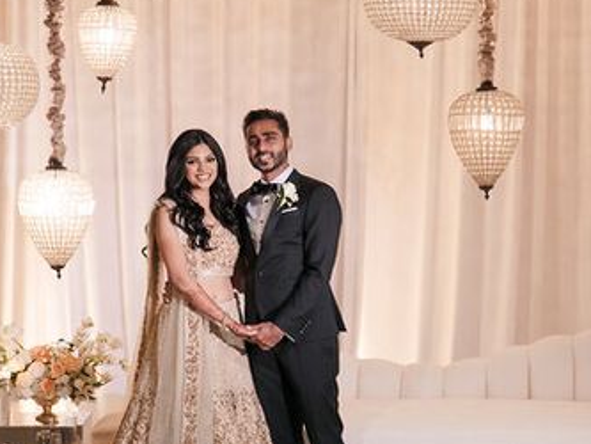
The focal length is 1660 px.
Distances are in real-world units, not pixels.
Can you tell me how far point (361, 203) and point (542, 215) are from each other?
944 millimetres

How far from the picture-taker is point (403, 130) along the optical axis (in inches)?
343

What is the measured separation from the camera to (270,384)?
5.88m

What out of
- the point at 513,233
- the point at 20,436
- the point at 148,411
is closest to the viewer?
the point at 148,411

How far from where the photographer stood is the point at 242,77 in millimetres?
8701

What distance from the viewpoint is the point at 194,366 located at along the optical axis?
5.65m

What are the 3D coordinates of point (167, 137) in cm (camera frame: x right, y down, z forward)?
(-67, -44, 873)

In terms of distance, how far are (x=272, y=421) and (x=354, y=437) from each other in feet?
1.83

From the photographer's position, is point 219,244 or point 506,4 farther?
point 506,4

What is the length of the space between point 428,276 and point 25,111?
282cm

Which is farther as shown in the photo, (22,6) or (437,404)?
(22,6)

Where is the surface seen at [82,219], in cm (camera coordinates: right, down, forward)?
(-90, -1, 704)

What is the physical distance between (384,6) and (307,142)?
257 cm

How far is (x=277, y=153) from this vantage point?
582 centimetres

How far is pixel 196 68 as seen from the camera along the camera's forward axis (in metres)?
8.72

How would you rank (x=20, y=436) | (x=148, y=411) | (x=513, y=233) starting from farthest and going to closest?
(x=513, y=233), (x=20, y=436), (x=148, y=411)

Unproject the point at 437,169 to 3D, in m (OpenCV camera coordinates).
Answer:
(0.75, -0.28, 8.68)

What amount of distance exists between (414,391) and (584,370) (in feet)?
2.45

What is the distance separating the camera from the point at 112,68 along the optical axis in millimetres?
7234

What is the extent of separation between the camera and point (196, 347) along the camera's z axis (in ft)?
18.6

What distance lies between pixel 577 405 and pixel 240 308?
1759 millimetres

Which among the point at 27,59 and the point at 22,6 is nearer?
the point at 27,59

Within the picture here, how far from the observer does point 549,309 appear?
859cm
